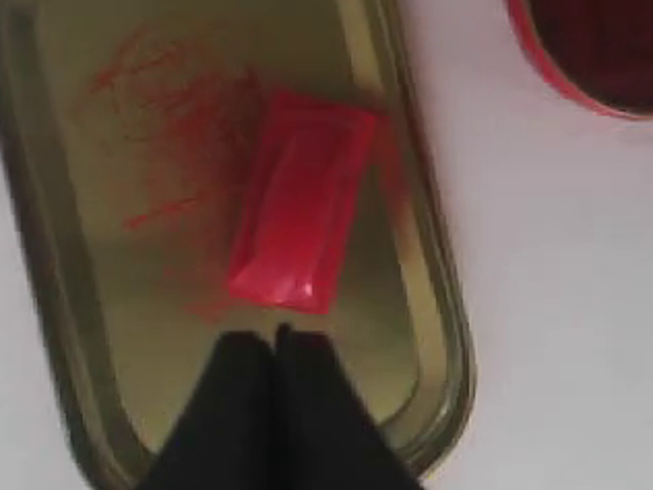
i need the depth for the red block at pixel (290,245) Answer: 18.7 cm
